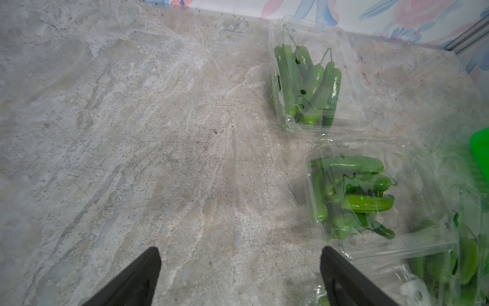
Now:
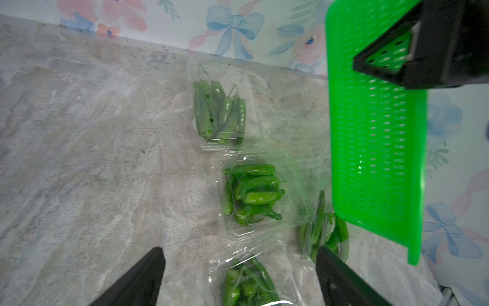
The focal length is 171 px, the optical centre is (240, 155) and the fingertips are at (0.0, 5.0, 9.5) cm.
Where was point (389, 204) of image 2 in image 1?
out of view
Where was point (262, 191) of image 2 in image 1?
[365, 194]
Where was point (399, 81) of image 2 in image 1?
out of view
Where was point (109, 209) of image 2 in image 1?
[180, 194]
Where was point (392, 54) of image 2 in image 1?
out of view
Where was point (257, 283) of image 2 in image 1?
out of view
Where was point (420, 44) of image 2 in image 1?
out of view
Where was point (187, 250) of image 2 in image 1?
[264, 258]
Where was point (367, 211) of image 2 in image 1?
out of view
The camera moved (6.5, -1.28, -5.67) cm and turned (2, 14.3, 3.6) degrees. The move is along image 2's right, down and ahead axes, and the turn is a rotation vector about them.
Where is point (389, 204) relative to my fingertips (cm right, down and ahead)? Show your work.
Same point in image 1: out of view, so can't triangulate
Estimated depth ≈ 20.8 cm
Right of the camera ≈ 18.2 cm
Down from the camera ≈ 5.6 cm
From the fingertips = (right, down, depth) - fingertips = (18.2, 5.6, 20.8) - (0.0, 5.0, 9.5) = (18.2, 0.6, 11.3) cm
If I closed now, would that point be between the fingertips? no
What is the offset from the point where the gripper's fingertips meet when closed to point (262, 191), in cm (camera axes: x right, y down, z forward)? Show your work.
Same point in image 1: (365, 194)
Lens distortion: small
Corrected for the turn = (365, 194) rotated by (-2, -14.3, -3.6) degrees = (311, 189)
Shift in x = 311 - 262 = 49 px
Pixels from centre = 311 - 240 = 71 px
Depth = (focal length × move right - pixels from centre × move ahead) / shift = (171 × 6.5 - 71 × (-5.67)) / 49 = (1111.5 - (-402.57)) / 49 = 1514.07 / 49 = 30.9 cm
Right of the camera ≈ 3.8 cm
Down from the camera ≈ 5.9 cm
From the fingertips = (right, down, depth) - fingertips = (3.8, 5.9, 30.9) - (0.0, 5.0, 9.5) = (3.8, 0.9, 21.4) cm
If I closed now, would that point be between the fingertips? no
